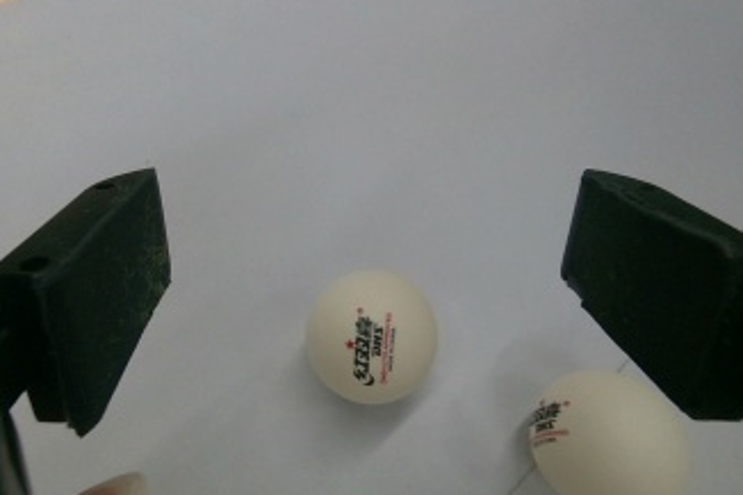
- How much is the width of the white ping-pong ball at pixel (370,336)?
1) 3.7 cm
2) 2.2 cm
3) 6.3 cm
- 1)
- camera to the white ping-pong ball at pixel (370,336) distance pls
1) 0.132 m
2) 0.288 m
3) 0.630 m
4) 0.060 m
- 1)
